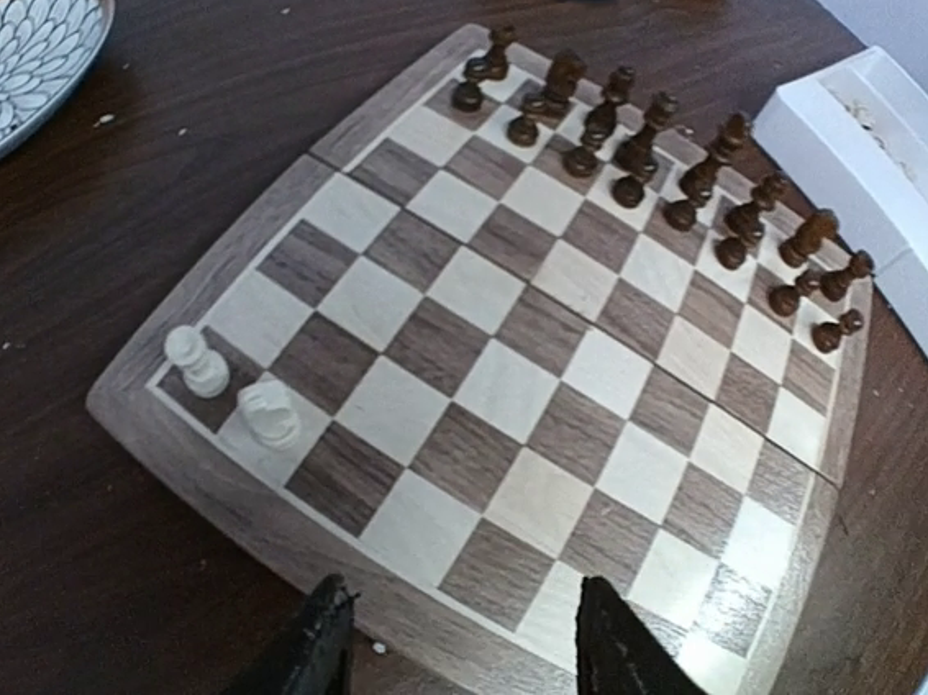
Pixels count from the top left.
fingertips to the patterned plate @ (20,48) along approach axis (cm) = 25.2
the patterned plate @ (20,48) lateral offset from jaws (cm) = left by 30.8
